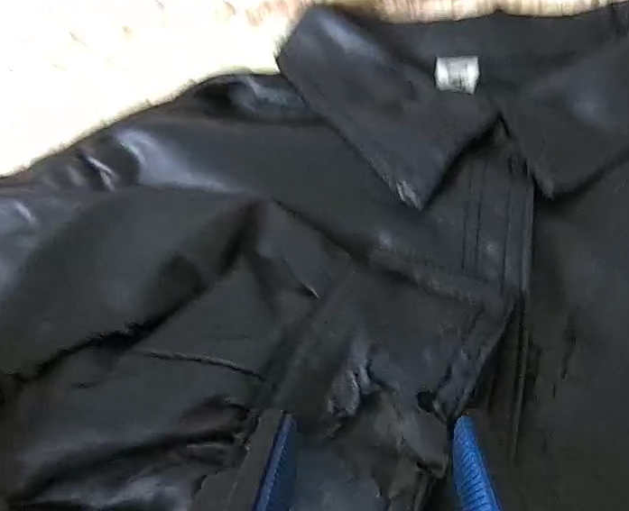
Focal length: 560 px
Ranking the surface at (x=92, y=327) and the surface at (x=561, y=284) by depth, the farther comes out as the surface at (x=92, y=327).
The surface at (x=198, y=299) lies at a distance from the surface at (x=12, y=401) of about 0.087 meters.
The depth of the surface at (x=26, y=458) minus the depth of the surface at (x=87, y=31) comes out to -0.155 meters.
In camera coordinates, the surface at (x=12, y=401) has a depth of 0.190 meters.
